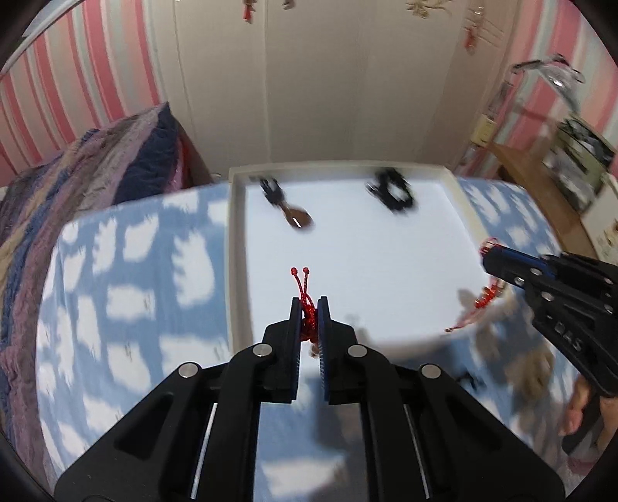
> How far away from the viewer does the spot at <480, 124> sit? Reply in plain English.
Estimated at 79.3cm.
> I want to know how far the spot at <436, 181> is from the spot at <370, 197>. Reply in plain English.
approx 13.9cm
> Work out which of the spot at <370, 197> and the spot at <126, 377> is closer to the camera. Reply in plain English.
The spot at <126, 377> is nearer the lens.
